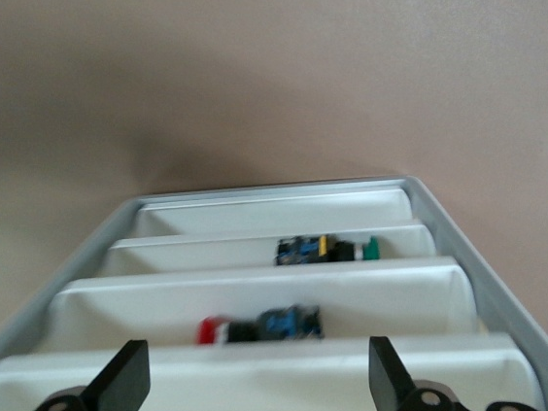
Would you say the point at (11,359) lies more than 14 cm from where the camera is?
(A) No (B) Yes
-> B
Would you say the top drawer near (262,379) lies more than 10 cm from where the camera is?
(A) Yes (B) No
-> A
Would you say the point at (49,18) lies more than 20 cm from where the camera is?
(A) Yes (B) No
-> A
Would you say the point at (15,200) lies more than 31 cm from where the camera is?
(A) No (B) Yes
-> B
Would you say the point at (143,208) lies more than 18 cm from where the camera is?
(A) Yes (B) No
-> A
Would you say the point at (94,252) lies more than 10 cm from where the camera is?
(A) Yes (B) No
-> A
